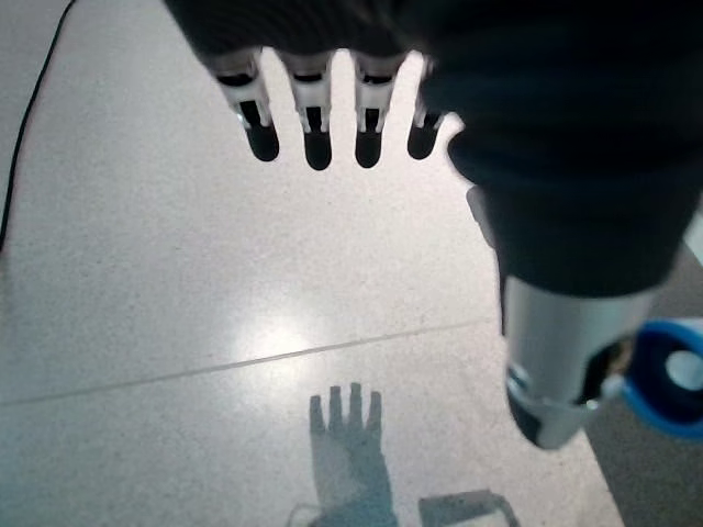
Tell me how far into the scene point column 575, row 453 sits, measured from the camera.
Answer:
About 41.7 centimetres.
camera to point column 213, row 382 distance pls
Answer:
About 40.4 centimetres.
How far away does point column 481, row 89 sit from the point where this was shot?
Answer:
About 8.2 centimetres.
